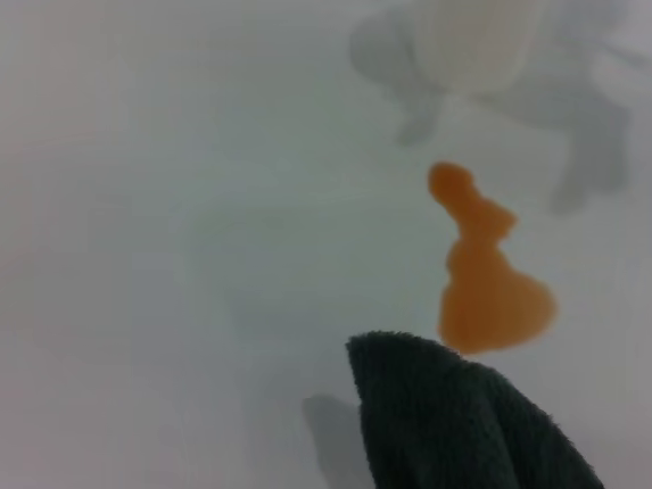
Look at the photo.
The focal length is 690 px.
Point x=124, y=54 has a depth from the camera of 35.6 cm.
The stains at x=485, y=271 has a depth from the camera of 27.4 cm.
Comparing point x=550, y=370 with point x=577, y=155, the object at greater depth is point x=577, y=155.
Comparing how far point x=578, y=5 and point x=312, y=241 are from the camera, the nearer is point x=312, y=241.
